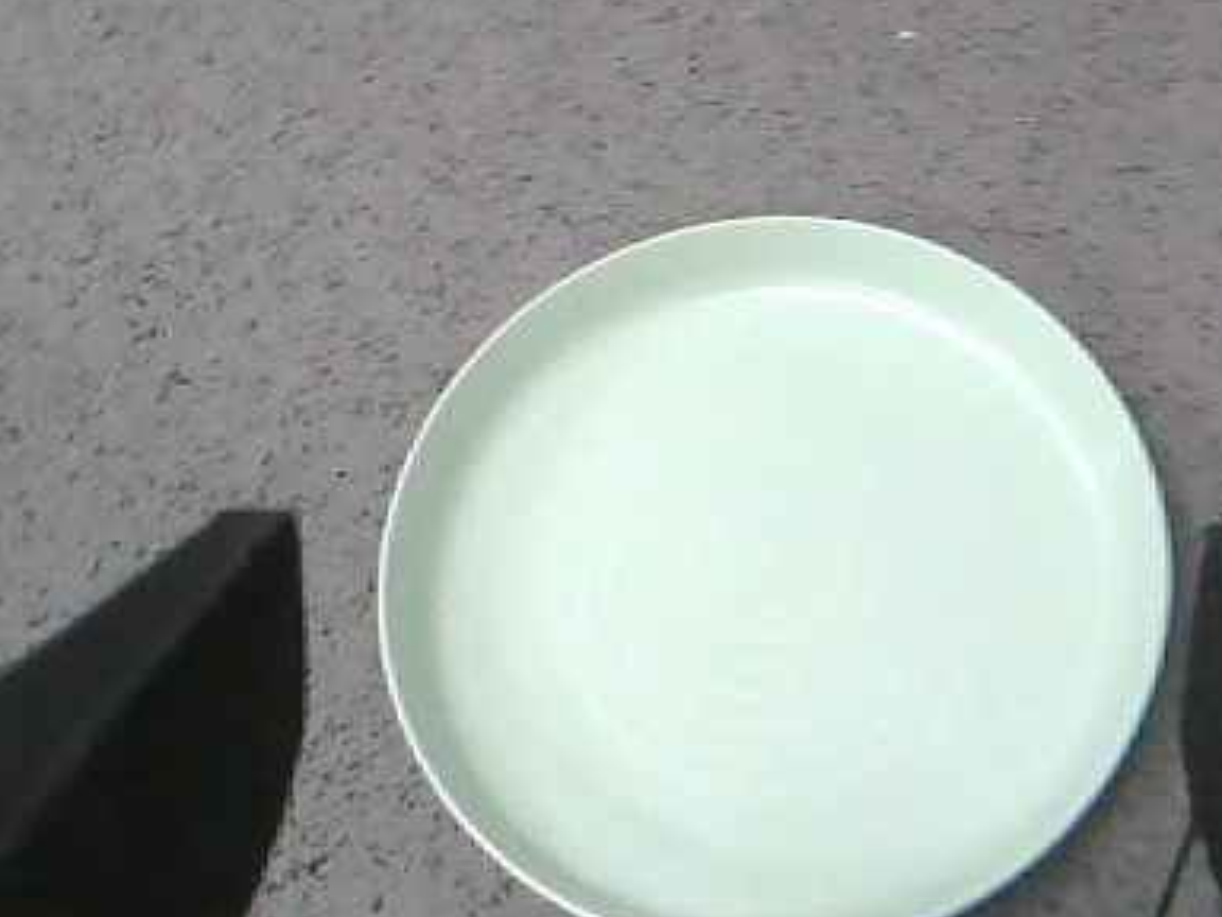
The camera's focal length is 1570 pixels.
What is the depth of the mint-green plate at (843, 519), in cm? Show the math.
Physical span ≈ 18.5 cm
Edge pixels: (502, 862), (1046, 317)
Span in the image = √((1046 − 502)² + (862 − 317)²) = 770 px
Distance from the camera = focal length × physical span ÷ span in the image = 1570 × 18.5 ÷ 770 = 37.7 cm
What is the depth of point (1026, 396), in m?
0.407
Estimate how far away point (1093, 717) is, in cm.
35.5
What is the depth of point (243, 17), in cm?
52.5
